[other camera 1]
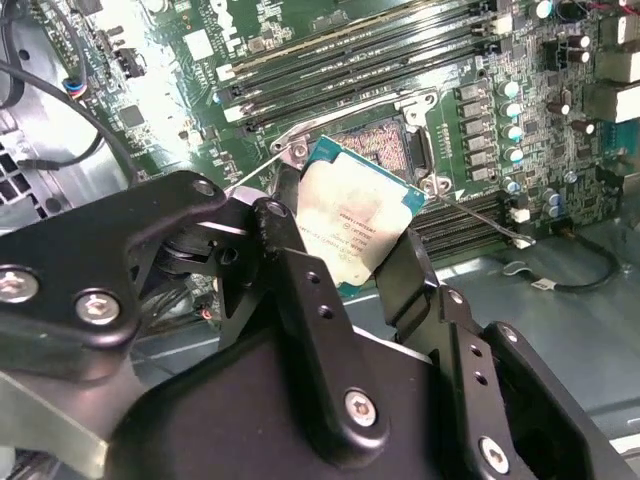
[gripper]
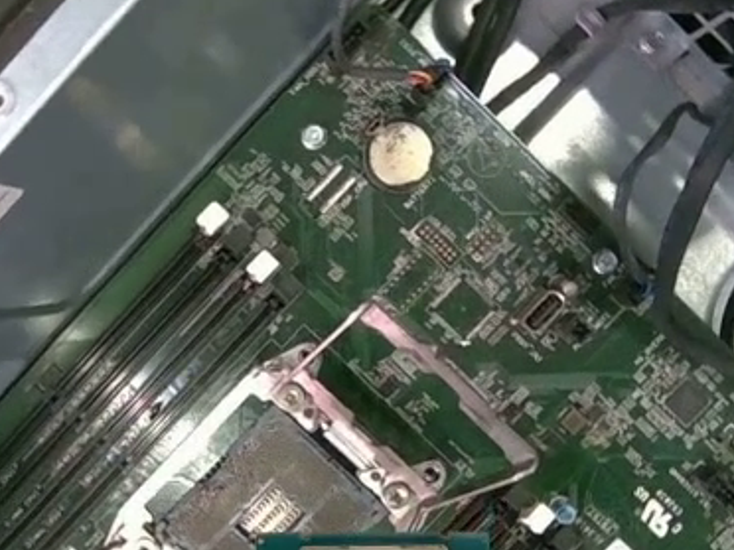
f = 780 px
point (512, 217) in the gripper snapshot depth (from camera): 10.1 inches
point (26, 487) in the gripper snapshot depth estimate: 9.8 inches
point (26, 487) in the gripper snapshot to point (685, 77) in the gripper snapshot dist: 10.3 inches
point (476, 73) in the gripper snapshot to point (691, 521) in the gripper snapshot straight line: 6.5 inches
